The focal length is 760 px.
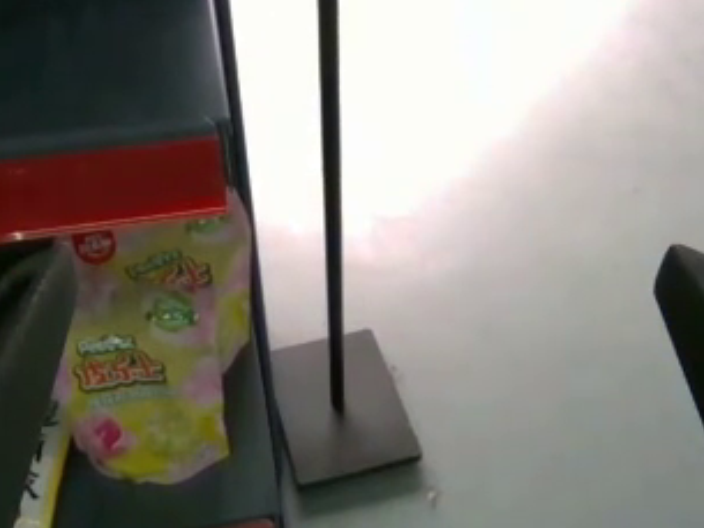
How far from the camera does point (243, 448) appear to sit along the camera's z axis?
702mm

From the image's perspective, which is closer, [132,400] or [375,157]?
[132,400]

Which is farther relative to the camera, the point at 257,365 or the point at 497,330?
the point at 497,330

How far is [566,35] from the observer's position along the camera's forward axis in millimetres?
2242

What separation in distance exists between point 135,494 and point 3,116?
0.412 meters

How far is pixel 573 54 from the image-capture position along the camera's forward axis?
7.157 feet

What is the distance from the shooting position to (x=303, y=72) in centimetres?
209.6

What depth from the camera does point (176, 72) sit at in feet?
1.315

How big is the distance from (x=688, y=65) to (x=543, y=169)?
25.16 inches

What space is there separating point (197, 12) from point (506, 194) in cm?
140.2

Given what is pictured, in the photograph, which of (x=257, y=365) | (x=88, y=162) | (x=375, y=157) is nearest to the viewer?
(x=88, y=162)

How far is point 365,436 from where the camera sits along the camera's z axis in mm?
1279

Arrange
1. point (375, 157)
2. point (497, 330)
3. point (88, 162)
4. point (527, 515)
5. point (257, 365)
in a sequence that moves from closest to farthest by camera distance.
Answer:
point (88, 162) < point (257, 365) < point (527, 515) < point (497, 330) < point (375, 157)

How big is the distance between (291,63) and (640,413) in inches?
51.59

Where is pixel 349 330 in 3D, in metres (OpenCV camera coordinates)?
(-0.008, 0.134, 1.486)

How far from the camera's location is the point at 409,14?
229.5 centimetres

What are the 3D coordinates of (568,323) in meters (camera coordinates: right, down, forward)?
(0.427, 0.122, 1.529)

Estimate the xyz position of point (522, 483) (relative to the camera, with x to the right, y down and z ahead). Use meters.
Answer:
(0.286, 0.373, 1.283)

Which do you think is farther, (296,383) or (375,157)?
(375,157)

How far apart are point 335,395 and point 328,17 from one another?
0.674m

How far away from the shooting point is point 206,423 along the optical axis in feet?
2.138

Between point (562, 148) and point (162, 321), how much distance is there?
150.8 cm

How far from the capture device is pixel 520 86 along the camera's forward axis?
6.791 ft
